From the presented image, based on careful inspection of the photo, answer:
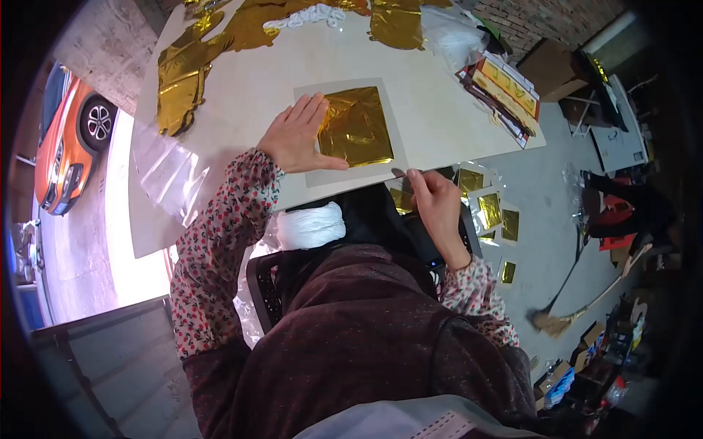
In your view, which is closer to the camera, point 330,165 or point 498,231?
point 330,165

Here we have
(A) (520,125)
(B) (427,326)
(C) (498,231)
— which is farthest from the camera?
(C) (498,231)

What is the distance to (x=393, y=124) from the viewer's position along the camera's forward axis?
1.168 feet

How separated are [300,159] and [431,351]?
0.290 metres

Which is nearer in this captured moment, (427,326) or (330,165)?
(427,326)

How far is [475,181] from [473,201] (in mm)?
89

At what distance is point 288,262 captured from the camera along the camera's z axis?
0.521m

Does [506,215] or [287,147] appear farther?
[506,215]

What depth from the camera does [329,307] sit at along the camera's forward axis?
29.0 cm

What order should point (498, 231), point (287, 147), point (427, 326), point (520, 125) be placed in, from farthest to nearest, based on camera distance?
point (498, 231), point (520, 125), point (287, 147), point (427, 326)

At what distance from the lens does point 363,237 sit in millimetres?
518

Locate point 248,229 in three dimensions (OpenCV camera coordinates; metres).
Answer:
(-0.144, 0.015, 0.280)

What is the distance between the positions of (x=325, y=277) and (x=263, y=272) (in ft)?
0.629

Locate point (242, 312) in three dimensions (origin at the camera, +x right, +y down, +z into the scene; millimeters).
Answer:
(-628, 521, 1058)

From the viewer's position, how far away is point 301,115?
0.324 m

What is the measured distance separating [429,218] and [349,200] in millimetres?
255

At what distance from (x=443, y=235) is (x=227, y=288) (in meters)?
0.322

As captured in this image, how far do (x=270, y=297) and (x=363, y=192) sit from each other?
1.090 ft

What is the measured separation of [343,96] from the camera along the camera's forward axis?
344 mm

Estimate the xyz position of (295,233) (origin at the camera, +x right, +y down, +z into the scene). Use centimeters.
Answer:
(-13.3, 3.3, 48.5)

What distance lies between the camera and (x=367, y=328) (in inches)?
9.63

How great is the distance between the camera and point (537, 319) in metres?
1.168

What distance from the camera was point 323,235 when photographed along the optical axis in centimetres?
50.2
